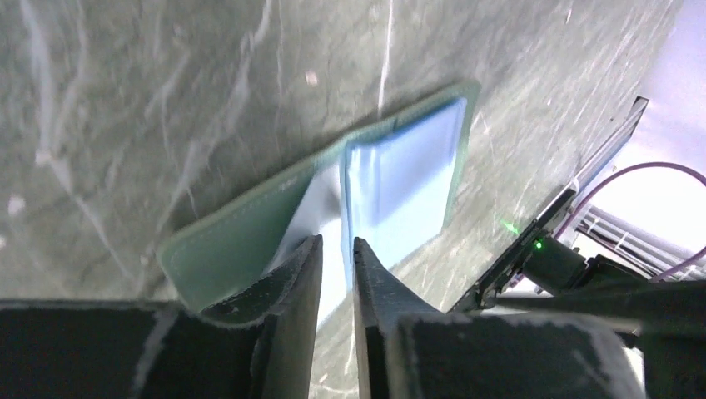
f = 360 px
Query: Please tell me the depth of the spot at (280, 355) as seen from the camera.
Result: About 6.2cm.
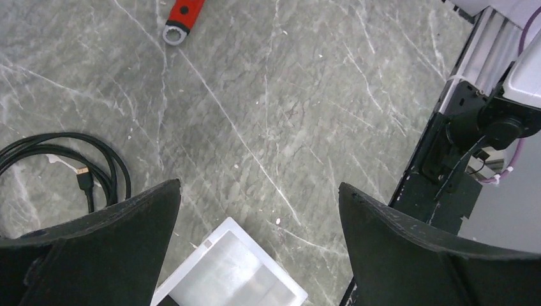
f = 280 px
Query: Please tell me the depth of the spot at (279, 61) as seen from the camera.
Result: About 42.6cm.
